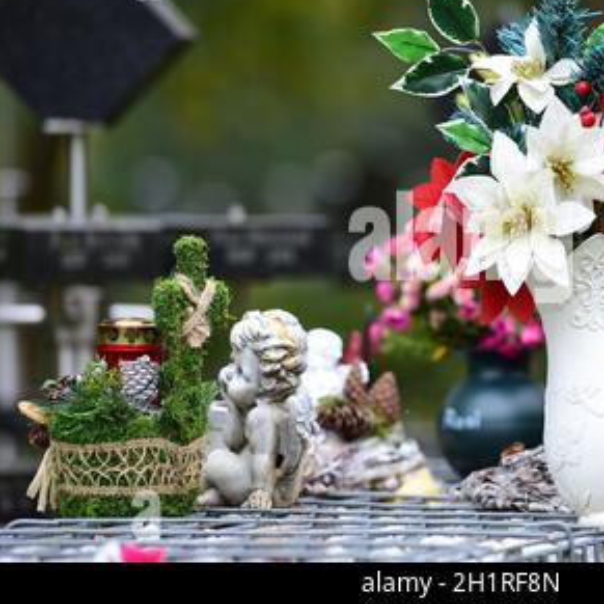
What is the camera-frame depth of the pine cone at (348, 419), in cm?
473.4
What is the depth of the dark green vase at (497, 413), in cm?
489.5
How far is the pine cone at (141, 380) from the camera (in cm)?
385.0
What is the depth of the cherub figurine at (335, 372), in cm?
474.2
